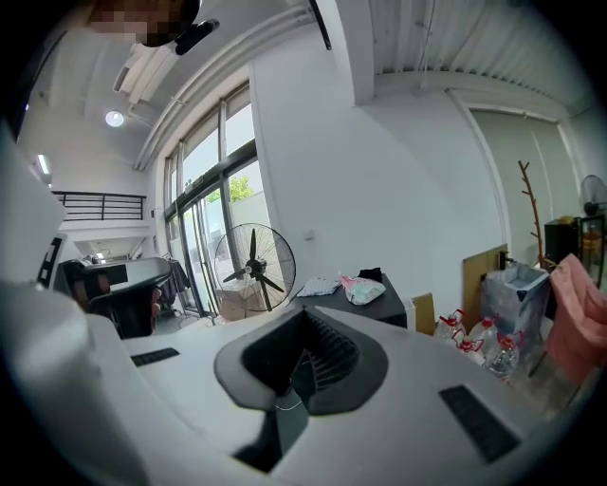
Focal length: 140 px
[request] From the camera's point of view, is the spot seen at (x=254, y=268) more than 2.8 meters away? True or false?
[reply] false
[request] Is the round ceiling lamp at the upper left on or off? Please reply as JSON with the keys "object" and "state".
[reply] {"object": "round ceiling lamp", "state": "on"}
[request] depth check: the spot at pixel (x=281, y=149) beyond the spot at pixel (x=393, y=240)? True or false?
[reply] true
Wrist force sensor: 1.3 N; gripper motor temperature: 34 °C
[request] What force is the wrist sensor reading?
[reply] 1.3 N
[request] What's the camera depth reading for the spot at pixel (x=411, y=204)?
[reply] approximately 1.155 meters
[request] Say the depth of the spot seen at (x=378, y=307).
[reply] approximately 0.572 meters
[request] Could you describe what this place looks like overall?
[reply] It is a bright, high-ceilinged room with white walls and tall dark-framed windows, seen through a wide fisheye lens. A desk and dark chair are on the left, and a big black fan stands near the windows. On the right are clear bottles, a lined bin, a pink cloth and a bare branch-like stand.
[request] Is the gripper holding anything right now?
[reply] No, it looks empty
